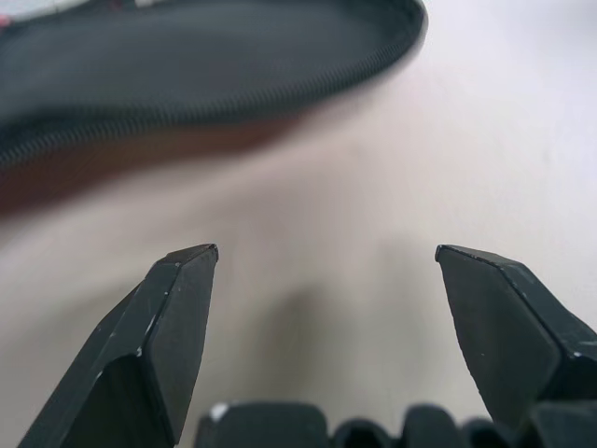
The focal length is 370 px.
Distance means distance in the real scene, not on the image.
Please estimate how far the spot at (x=106, y=343) lies from the spot at (x=196, y=287). Reply in plain English. Answer: Straight line: 2.6 centimeters.
Could you work out the distance between the spot at (x=312, y=273) and the spot at (x=526, y=312)? Reply in plain English. Answer: Around 8.0 centimeters.
How far away does the spot at (x=312, y=273) sit from the point where this was shot? Reply in plain English. Answer: It's roughly 13.8 centimeters from the lens.
how far the spot at (x=171, y=308) from the spot at (x=483, y=272)
Reply in plain English. Answer: It comes to 6.6 centimeters.
camera to the spot at (x=106, y=343) distance pls
Reply in plain English. Answer: 6.0 centimeters from the camera.
Find which of the spot at (x=551, y=342) and the spot at (x=196, y=287) lies farther from the camera. Reply in plain English. Answer: The spot at (x=196, y=287) is farther.
